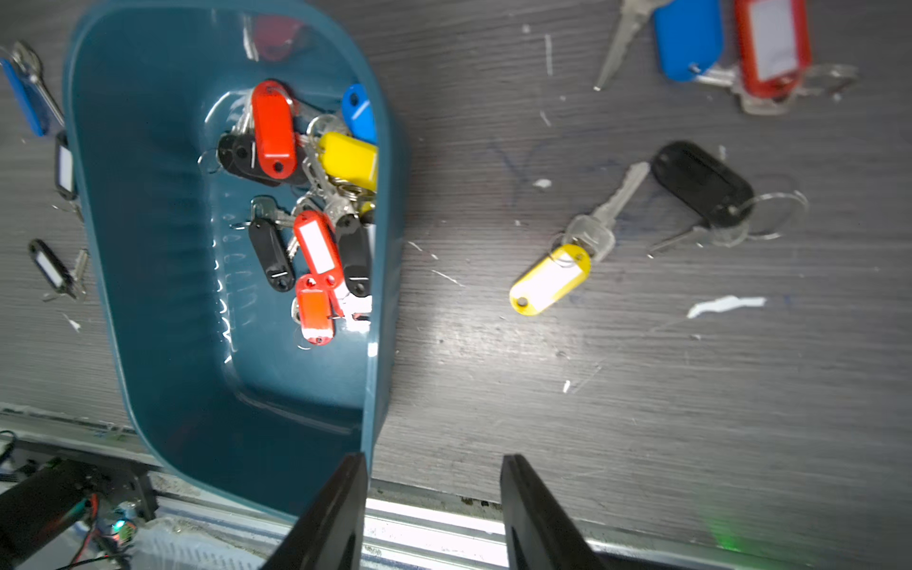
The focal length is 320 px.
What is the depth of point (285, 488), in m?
0.196
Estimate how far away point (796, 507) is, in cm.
18.6
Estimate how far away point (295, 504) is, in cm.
18.8
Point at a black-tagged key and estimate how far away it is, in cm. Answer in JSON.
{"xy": [264, 232], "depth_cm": 20.4}
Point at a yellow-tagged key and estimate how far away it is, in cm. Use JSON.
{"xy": [562, 270], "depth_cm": 17.6}
